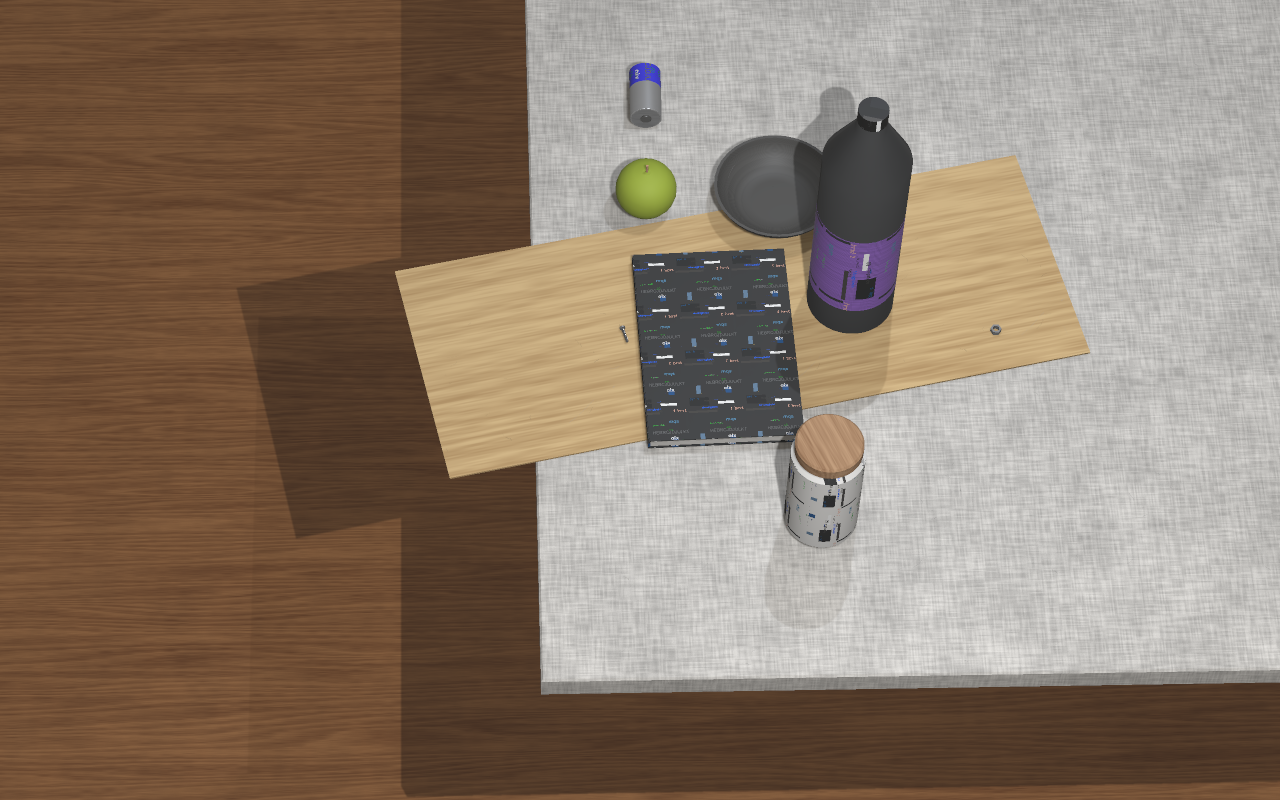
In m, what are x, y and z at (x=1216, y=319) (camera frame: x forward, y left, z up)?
(3.935, -0.585, 0.082)

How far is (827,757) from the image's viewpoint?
14.970ft

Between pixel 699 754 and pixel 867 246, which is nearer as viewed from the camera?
pixel 867 246

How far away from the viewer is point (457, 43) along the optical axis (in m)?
5.14

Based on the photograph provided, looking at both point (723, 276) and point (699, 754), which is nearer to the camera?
point (723, 276)

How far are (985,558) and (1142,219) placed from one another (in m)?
0.45

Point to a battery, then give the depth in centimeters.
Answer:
[645,95], 403.2 centimeters

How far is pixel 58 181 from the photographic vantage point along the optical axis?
4996 mm

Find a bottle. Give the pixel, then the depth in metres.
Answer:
(859,222), 3.753 metres

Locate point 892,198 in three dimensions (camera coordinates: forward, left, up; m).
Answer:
(3.732, -0.243, 0.194)

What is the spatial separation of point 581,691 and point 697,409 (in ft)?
1.06

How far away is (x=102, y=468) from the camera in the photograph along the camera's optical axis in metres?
4.76

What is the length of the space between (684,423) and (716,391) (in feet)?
0.16

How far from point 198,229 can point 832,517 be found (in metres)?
1.49

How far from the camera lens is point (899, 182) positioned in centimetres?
372.2

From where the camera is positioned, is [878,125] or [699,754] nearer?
[878,125]

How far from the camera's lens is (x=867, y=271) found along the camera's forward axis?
3822 mm

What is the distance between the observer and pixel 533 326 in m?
3.90

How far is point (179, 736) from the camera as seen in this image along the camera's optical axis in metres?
4.55
